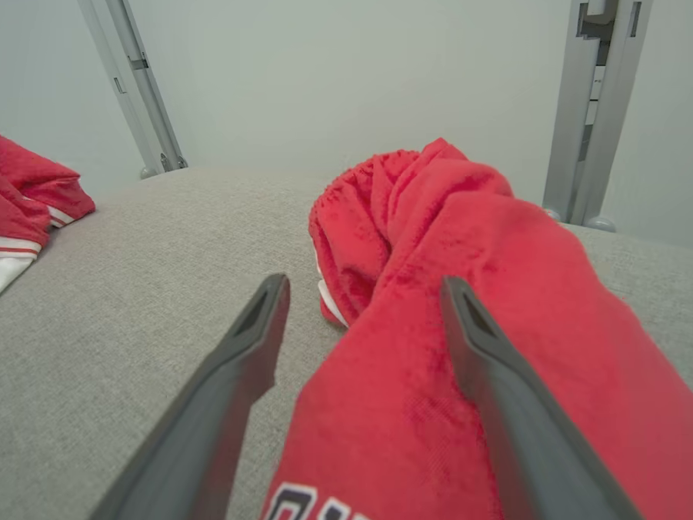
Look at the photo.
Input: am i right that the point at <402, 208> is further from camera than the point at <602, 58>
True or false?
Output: False
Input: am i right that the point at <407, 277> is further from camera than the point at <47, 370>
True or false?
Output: False
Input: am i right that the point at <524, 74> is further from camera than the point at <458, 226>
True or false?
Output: True
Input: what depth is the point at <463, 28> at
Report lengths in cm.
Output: 50.2
